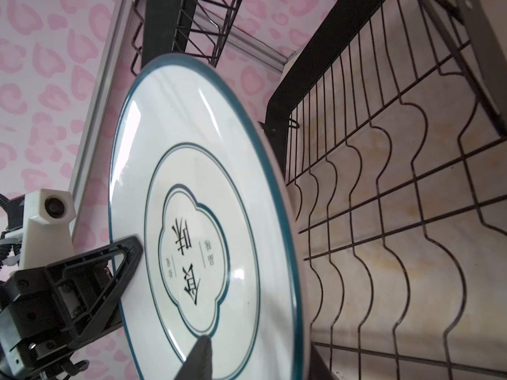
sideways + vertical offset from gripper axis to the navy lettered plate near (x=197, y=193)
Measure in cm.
The alignment correction needed for the navy lettered plate in the end effector's frame is 2.8 centimeters left and 3.8 centimeters up.
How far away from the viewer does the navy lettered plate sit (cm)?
From where the picture was taken, the navy lettered plate is about 12.7 centimeters away.
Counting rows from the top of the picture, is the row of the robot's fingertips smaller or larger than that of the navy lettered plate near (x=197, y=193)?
The row number is larger for the robot's fingertips.
